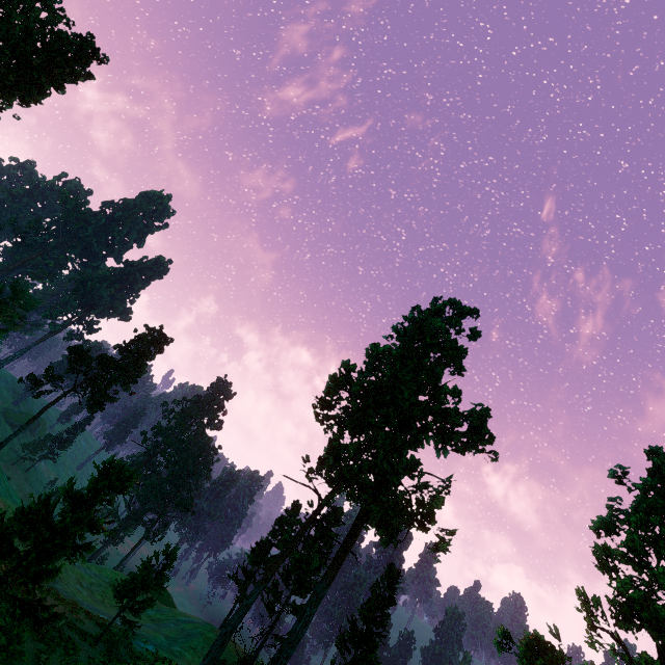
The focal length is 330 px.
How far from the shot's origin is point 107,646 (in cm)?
2161

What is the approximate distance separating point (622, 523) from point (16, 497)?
7829 cm

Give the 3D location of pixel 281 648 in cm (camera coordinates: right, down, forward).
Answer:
(-333, 2046, 2150)

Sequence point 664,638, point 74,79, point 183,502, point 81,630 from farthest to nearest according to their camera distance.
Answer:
point 183,502
point 74,79
point 81,630
point 664,638

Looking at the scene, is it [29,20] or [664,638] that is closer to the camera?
[664,638]

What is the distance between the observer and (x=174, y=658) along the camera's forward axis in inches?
1068

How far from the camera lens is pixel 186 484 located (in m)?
70.2

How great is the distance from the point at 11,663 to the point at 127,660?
1022cm

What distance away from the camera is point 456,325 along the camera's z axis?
3747 cm

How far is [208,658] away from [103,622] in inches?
428

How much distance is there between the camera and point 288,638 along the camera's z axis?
71.7 feet

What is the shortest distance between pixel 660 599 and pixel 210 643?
37.6 m

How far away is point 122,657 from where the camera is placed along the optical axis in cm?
2189

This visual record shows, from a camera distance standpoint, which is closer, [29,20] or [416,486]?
[416,486]

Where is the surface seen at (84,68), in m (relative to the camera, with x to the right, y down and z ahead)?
(-25.74, -27.46, 34.53)

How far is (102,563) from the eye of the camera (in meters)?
70.8

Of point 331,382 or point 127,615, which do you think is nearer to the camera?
point 331,382

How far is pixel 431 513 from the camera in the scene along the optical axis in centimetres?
2202

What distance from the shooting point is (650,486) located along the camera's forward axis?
13.4 metres

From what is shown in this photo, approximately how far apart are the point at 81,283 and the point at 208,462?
1968 inches

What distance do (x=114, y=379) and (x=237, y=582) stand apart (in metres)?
30.5

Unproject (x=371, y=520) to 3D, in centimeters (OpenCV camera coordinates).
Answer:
(275, 1322, 2344)

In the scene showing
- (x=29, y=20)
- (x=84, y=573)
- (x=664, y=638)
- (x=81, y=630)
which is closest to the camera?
(x=664, y=638)
